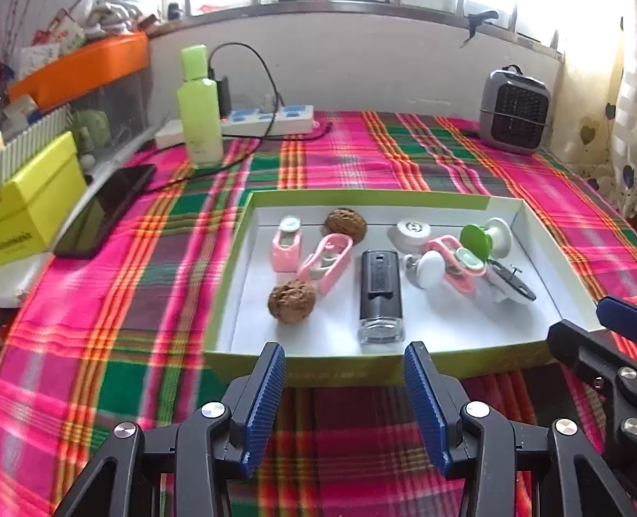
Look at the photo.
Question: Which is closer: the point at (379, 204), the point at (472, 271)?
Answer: The point at (472, 271)

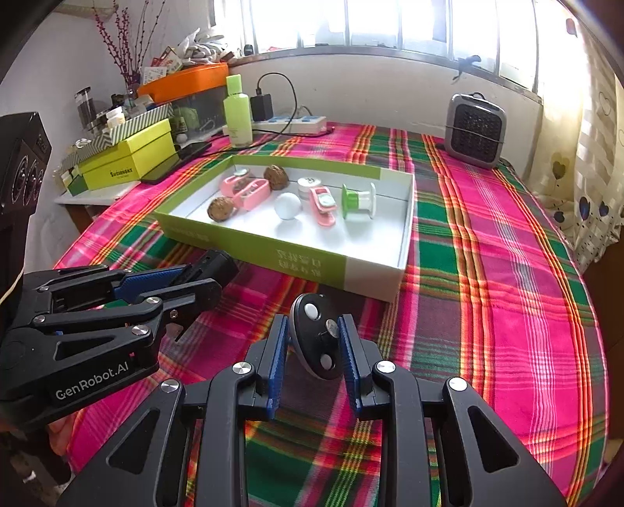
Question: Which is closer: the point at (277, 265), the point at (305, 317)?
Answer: The point at (305, 317)

